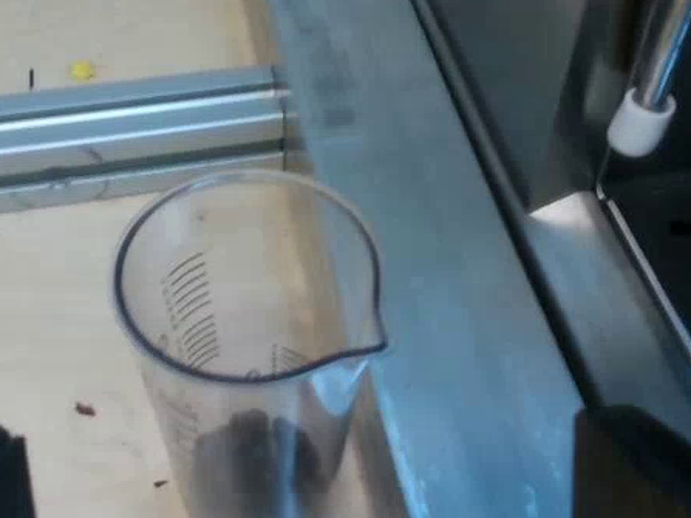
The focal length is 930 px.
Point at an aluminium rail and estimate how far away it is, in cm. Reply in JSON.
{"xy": [16, 135], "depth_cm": 32.0}
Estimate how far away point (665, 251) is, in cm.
25.5
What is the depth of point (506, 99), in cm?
27.8
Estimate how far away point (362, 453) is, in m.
0.27
